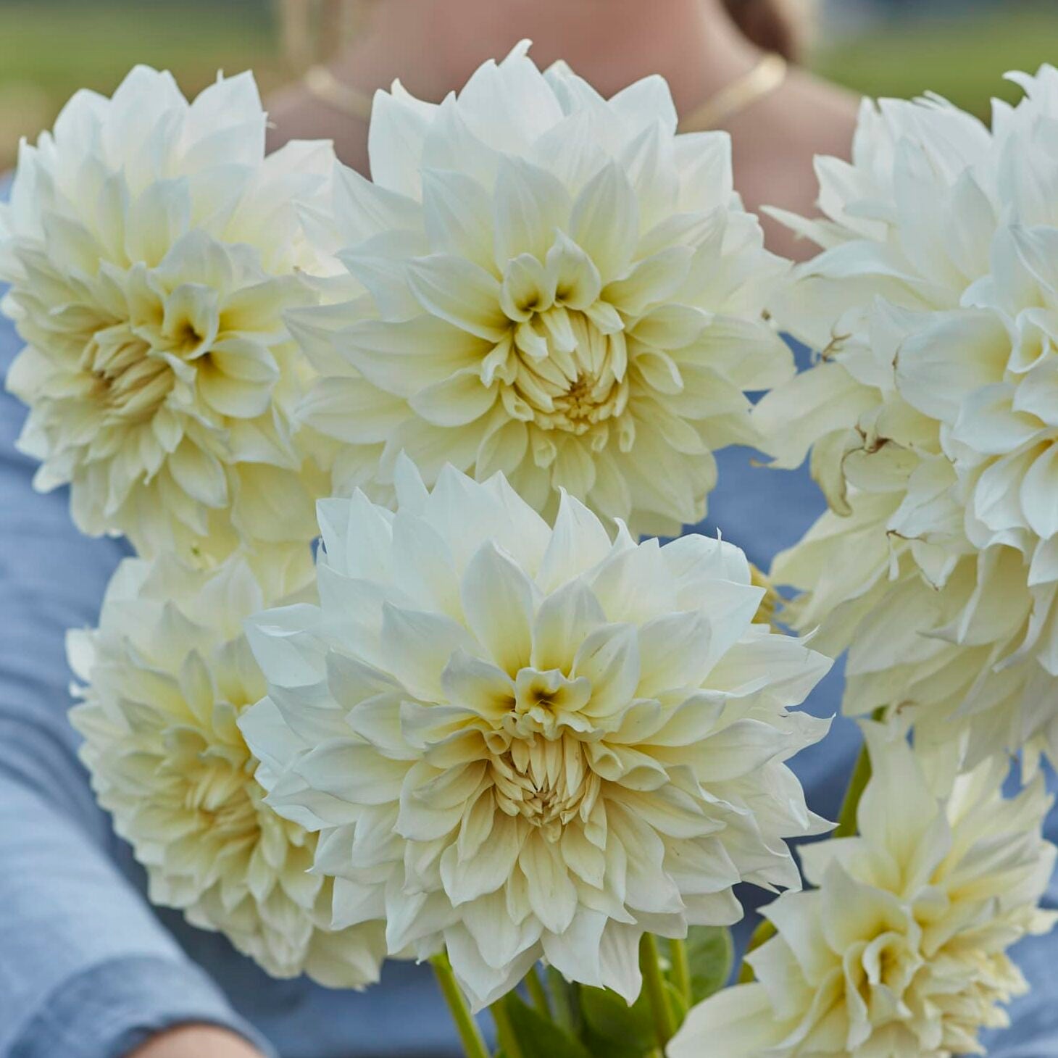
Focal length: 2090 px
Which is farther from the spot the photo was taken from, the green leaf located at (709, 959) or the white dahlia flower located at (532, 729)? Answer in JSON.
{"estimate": "green leaf"}
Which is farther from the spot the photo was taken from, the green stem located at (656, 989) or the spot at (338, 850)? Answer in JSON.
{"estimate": "green stem located at (656, 989)"}
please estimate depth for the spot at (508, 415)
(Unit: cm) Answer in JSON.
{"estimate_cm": 62.7}
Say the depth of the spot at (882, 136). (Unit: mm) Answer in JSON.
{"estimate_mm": 650}
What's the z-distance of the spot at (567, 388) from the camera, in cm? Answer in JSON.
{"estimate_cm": 62.0}
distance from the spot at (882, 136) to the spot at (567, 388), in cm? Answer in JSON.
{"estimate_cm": 13.1}
